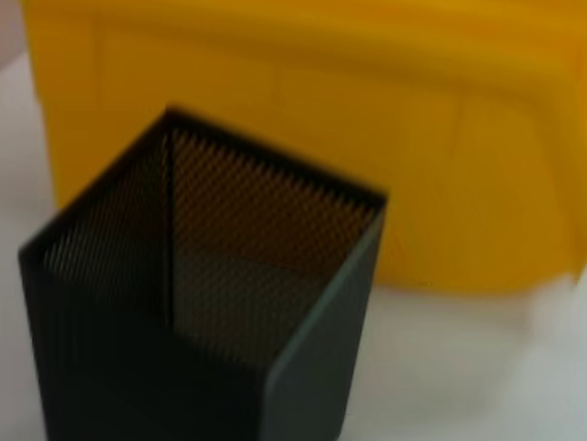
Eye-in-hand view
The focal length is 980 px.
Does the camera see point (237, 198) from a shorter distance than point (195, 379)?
no
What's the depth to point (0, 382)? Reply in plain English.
Depth: 33.4 cm.
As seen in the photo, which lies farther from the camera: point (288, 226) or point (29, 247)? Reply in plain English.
Point (288, 226), I'd say.
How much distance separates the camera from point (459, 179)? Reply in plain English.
Roughly 32.7 cm from the viewpoint.
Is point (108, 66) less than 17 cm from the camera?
no
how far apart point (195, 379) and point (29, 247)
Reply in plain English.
Somewhere around 5.1 cm.
